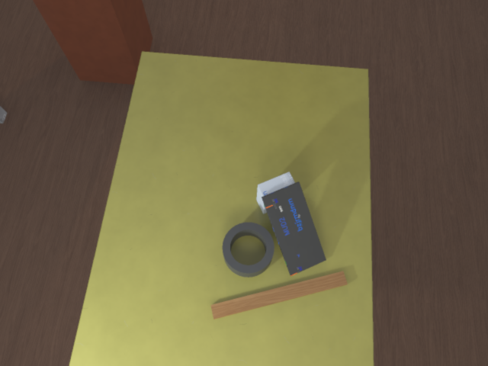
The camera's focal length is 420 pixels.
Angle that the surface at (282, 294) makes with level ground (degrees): 0
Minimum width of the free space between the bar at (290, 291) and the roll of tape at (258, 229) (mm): 36
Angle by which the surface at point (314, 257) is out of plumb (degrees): 58
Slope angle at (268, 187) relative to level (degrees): 0
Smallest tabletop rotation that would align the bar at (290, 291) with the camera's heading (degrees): 76
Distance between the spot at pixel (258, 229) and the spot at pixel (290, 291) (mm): 147
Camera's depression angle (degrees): 68
